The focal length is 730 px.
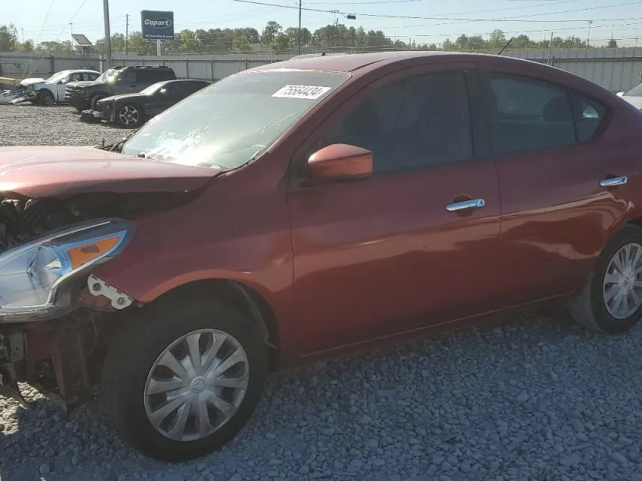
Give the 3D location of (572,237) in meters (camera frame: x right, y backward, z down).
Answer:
(1.52, -4.49, -0.02)

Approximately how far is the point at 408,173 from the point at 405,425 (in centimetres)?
130

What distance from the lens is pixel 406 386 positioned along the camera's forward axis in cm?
416

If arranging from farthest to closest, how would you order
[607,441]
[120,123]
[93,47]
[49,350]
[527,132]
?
[93,47] > [120,123] > [527,132] > [607,441] > [49,350]

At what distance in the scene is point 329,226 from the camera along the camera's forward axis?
3.55 m

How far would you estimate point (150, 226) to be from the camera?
313 cm

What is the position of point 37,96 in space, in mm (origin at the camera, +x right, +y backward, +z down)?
(-11773, -30410, -5971)

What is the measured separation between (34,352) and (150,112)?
1889 centimetres

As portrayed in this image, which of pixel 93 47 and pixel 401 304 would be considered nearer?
pixel 401 304

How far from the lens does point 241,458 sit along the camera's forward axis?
341cm

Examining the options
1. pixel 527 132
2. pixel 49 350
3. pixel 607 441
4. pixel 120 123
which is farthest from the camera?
pixel 120 123

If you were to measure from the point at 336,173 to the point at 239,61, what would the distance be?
46.1 metres

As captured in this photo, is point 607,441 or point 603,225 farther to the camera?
point 603,225

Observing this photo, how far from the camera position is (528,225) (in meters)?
4.27

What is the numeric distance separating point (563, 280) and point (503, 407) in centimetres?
104

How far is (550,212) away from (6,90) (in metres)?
40.2

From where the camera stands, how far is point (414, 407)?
12.9 ft

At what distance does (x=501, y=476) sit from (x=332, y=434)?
0.84 m

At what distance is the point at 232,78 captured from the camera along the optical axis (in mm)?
4760

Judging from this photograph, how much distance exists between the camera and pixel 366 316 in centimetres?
376

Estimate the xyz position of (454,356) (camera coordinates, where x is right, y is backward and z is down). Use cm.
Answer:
(83, -457, 73)

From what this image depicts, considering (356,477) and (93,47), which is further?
(93,47)

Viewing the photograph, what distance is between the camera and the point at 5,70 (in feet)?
157
